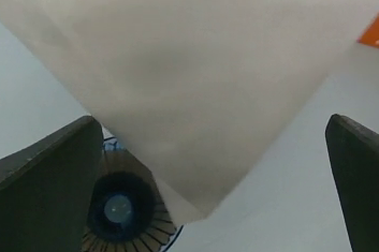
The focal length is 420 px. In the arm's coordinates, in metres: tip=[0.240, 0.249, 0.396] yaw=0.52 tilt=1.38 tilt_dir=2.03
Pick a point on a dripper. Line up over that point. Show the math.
Dripper: at (120, 213)
Spot straight below the gripper: (212, 123)
Error right in the picture ≈ -0.008 m
Error up in the picture ≈ 0.009 m (measured parallel to the ground, though from here the point appears below the landing spot)
Picture right, in the arm's axes = (cos(yaw), sin(yaw)) = (cos(0.52), sin(0.52)) = (0.868, 0.497)
Picture up, in the arm's axes = (-sin(yaw), cos(yaw)) = (-0.497, 0.868)
Move = error right * picture right + error up * picture up = -0.008 * (0.868, 0.497) + 0.009 * (-0.497, 0.868) = (-0.011, 0.004) m
New position = tip + move = (0.240, 0.249) + (-0.011, 0.004) = (0.229, 0.253) m
Length of the move = sqrt((-0.011)^2 + 0.004^2) = 0.012 m
Lined up before moving (within 0.02 m)? 0.012 < 0.02, so yes
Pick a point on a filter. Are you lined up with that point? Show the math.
Filter: at (201, 21)
Spot straight below the gripper: (212, 123)
Error right in the picture ≈ -0.017 m
Error up in the picture ≈ 0.006 m
Picture right, in the arm's axes = (cos(yaw), sin(yaw)) = (cos(0.52), sin(0.52)) = (0.868, 0.497)
Picture up, in the arm's axes = (-sin(yaw), cos(yaw)) = (-0.497, 0.868)
Move = error right * picture right + error up * picture up = -0.017 * (0.868, 0.497) + 0.006 * (-0.497, 0.868) = (-0.018, -0.003) m
New position = tip + move = (0.240, 0.249) + (-0.018, -0.003) = (0.222, 0.246) m
Length of the move = sqrt((-0.018)^2 + (-0.003)^2) = 0.018 m
Lined up (within 0.02 m)? 0.018 < 0.02, so yes
